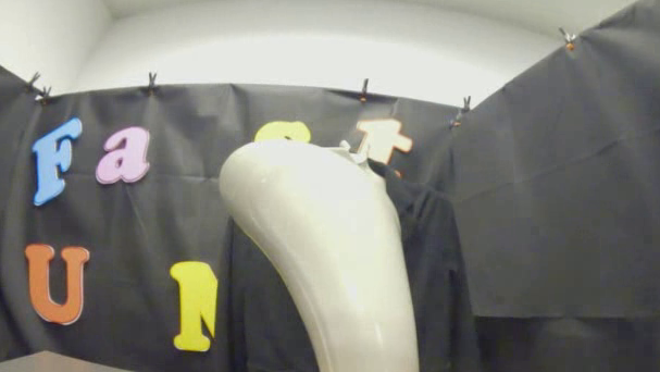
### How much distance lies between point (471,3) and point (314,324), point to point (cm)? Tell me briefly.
Straight-line distance, point (471,3) to point (314,324): 198.8 centimeters.

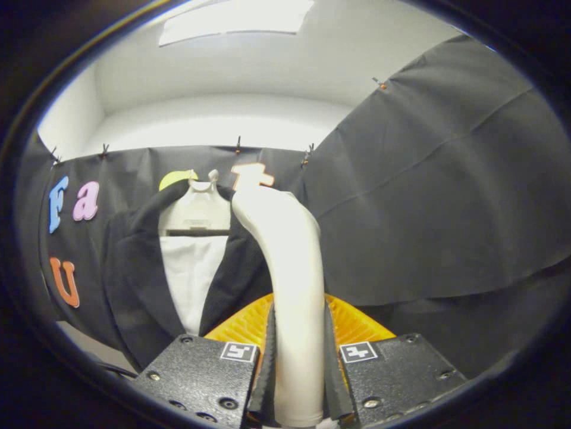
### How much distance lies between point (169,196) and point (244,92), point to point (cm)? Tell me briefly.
Straight-line distance, point (169,196) to point (244,92): 156.3 centimeters.

